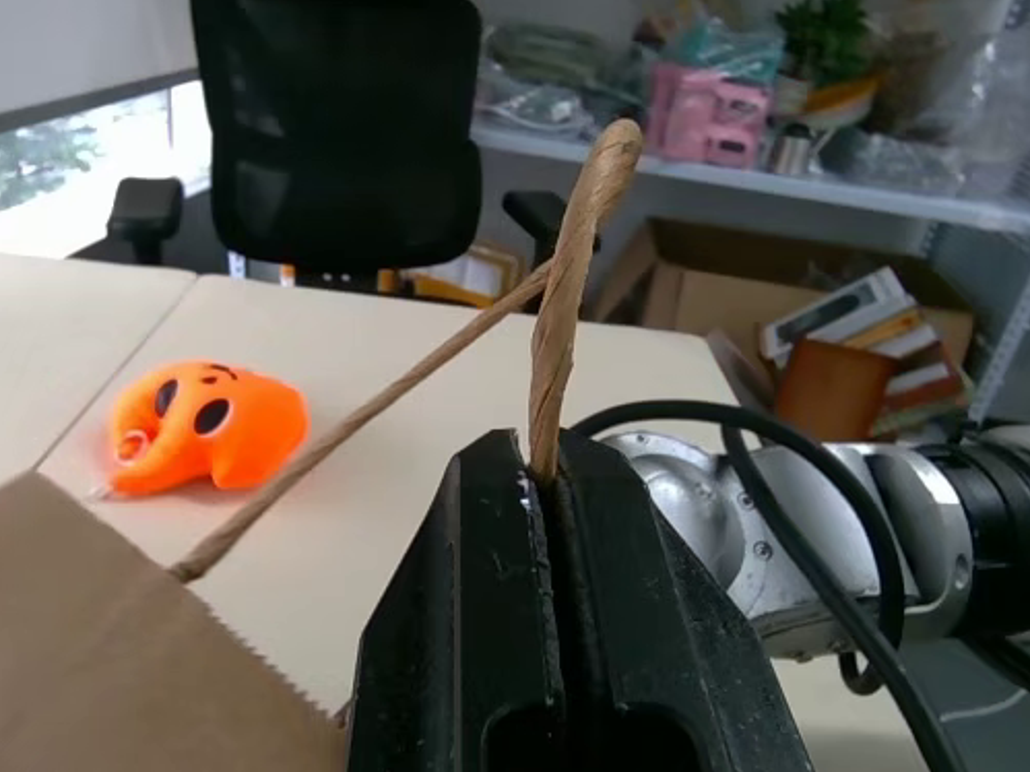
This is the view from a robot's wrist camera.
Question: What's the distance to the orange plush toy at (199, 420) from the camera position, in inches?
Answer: 15.4 in

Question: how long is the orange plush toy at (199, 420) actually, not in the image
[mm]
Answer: 98 mm

